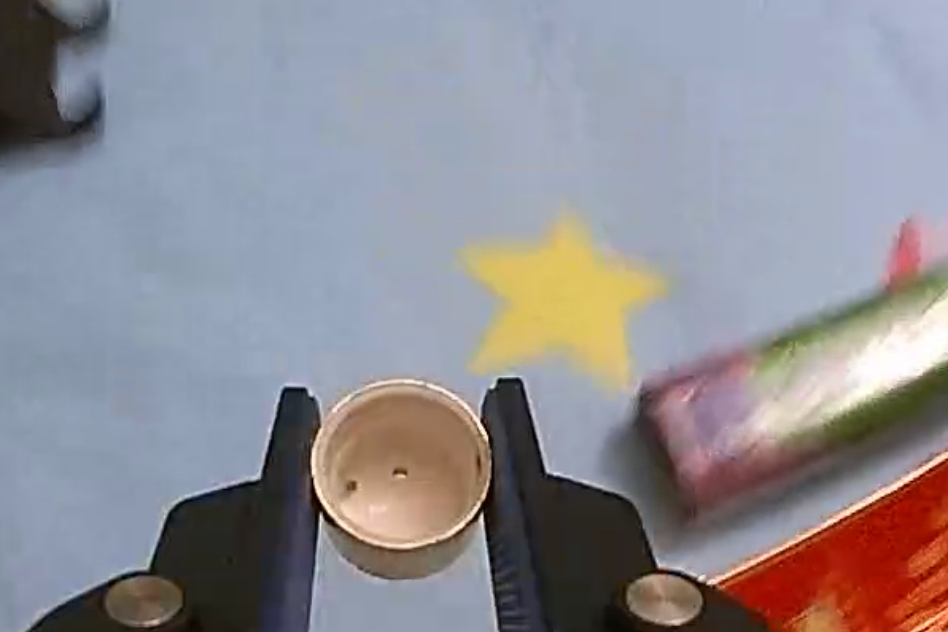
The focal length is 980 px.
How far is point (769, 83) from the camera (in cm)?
27.2
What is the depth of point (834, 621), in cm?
15.5
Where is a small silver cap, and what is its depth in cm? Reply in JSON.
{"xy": [401, 479], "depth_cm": 11.2}
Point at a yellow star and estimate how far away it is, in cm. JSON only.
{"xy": [560, 296], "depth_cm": 23.0}
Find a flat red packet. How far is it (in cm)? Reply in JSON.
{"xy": [931, 583], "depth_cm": 15.7}
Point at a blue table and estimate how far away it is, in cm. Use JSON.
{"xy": [72, 320], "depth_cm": 23.5}
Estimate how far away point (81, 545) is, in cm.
19.3
